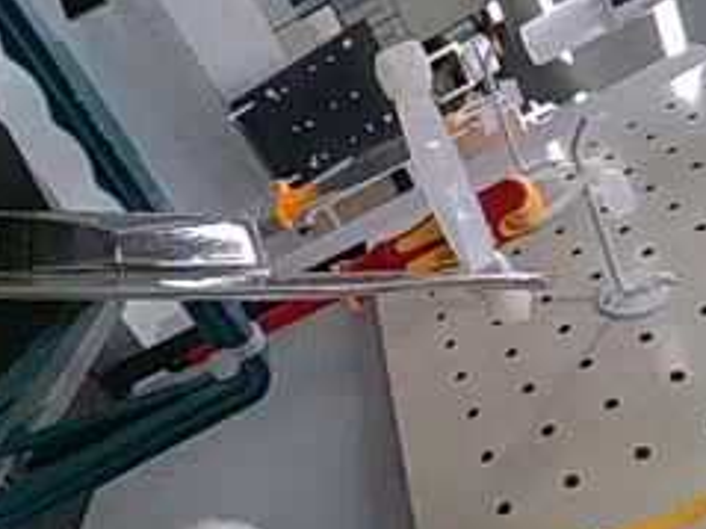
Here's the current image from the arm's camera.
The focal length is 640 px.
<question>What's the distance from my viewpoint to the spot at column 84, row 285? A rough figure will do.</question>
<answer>4 inches</answer>
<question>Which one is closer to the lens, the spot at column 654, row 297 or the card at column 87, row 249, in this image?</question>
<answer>The card at column 87, row 249</answer>
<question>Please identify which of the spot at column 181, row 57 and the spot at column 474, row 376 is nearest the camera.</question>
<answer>The spot at column 474, row 376</answer>
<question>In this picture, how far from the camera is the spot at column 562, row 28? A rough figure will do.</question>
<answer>16 inches</answer>
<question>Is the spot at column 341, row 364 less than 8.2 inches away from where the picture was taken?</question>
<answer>No</answer>
